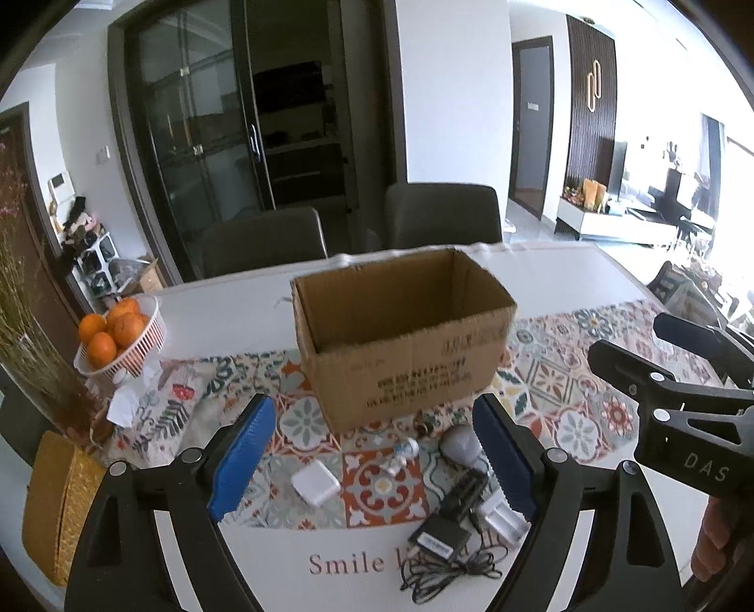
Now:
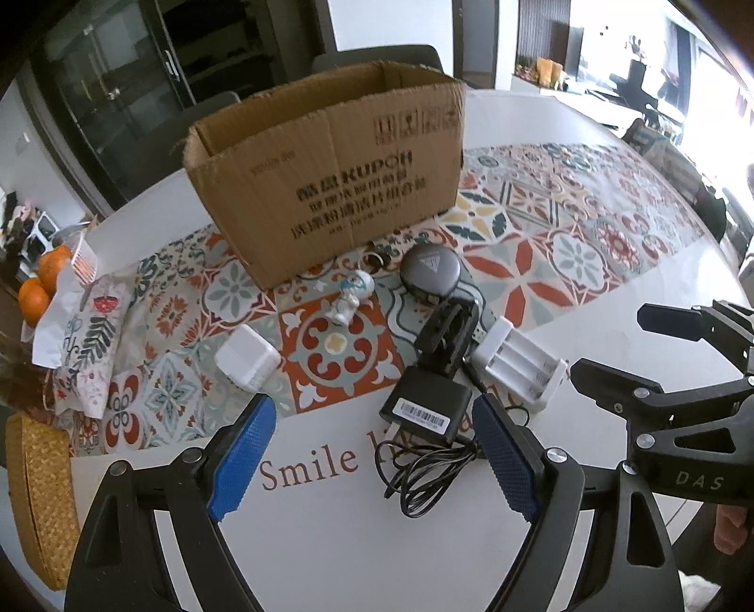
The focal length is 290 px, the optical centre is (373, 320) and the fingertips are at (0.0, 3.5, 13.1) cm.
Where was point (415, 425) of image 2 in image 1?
[429, 550]
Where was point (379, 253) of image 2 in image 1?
[426, 422]
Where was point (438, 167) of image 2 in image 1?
[483, 366]
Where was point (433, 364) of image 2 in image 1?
[449, 514]
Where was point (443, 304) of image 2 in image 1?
[465, 474]
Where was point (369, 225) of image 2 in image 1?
[422, 400]
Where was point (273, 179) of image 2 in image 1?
[364, 374]
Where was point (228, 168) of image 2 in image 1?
[335, 364]
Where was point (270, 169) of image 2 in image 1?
[364, 368]
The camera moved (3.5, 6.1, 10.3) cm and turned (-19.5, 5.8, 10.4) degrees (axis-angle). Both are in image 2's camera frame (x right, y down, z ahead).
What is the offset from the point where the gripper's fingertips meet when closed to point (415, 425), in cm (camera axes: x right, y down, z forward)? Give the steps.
In image 1: (429, 550)
Lens distortion: too large to triangulate
Depth by eye ≈ 17.7 cm
Right of the camera ≈ 2.7 cm
Down from the camera ≈ 6.8 cm
From the fingertips = (right, down, depth) − fingertips = (2.7, 6.8, 17.7) − (0.0, 3.5, 13.1) = (2.7, 3.3, 4.6) cm
Between the fingers? no
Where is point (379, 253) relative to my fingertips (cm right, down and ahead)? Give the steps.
In image 1: (426, 422)
Lens distortion: too large to triangulate
Depth by eye ≈ 27.9 cm
Right of the camera ≈ 0.6 cm
Down from the camera ≈ -6.6 cm
From the fingertips = (right, down, depth) − fingertips = (0.6, -6.6, 27.9) − (0.0, 3.5, 13.1) = (0.6, -10.1, 14.8) cm
Between the fingers? no
